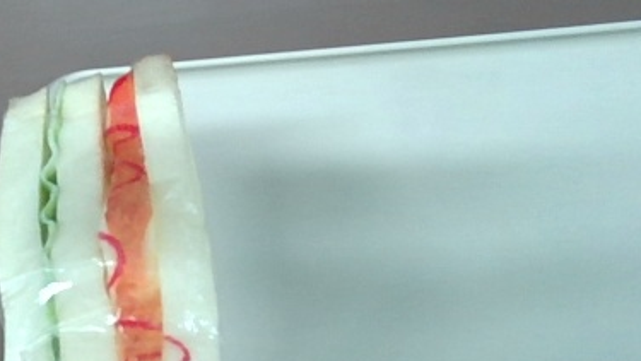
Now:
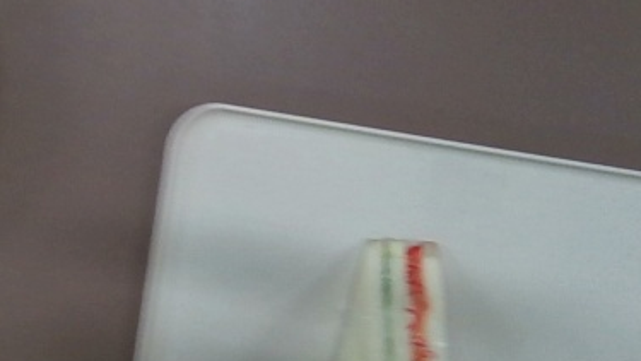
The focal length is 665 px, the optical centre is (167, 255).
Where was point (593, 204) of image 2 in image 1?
[634, 78]
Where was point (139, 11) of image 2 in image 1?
out of view
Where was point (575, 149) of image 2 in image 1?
[589, 8]
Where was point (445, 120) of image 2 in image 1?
[394, 14]
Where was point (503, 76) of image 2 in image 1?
out of view
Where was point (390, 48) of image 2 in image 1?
out of view
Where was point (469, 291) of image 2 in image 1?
[484, 240]
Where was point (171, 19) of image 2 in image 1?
out of view
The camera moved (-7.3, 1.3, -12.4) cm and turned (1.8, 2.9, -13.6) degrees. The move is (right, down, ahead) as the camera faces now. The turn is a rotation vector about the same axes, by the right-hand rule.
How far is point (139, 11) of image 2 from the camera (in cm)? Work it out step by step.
Same point in image 1: out of view, so can't triangulate
Depth by eye ≈ 45.2 cm
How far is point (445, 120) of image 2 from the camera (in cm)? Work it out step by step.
Same point in image 1: (394, 14)
Lens distortion: small
With the camera's turn undone = (394, 14) rotated by (-1.8, -2.9, 13.6) degrees = (402, 95)
Parallax in x = 402 - 445 = -43 px
Pixels from centre = 402 - 167 = 235 px
Depth = (focal length × move right - pixels from centre × move ahead) / parallax = (665 × (-7.3) - 235 × (-12.4)) / (-43) = (-4854.5 - (-2914)) / (-43) = -1940.5 / (-43) = 45.1 cm
